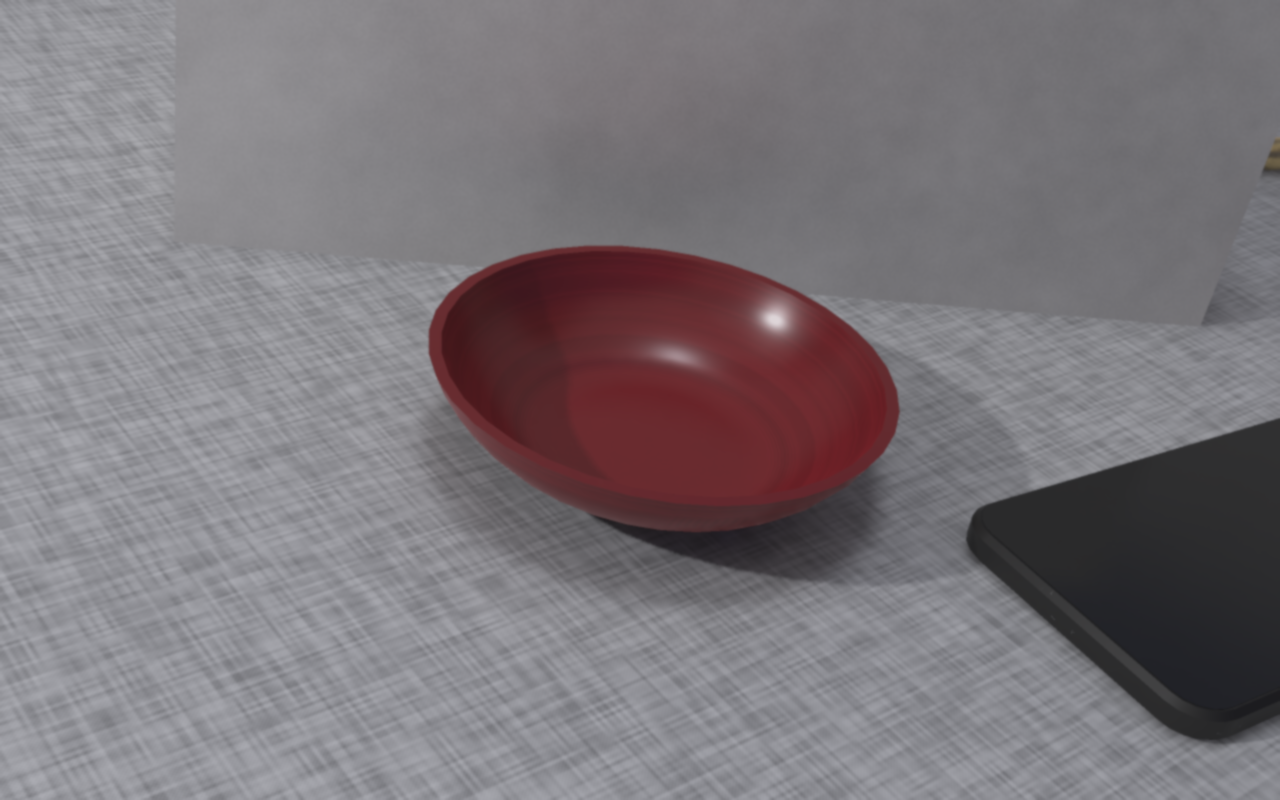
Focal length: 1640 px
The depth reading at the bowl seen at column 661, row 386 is 411 mm.
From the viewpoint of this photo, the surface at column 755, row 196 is 453 mm away.
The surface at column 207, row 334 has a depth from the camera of 405 mm.
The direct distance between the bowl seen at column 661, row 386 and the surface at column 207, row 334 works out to 113 mm.
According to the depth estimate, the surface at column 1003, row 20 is 433 mm from the camera.
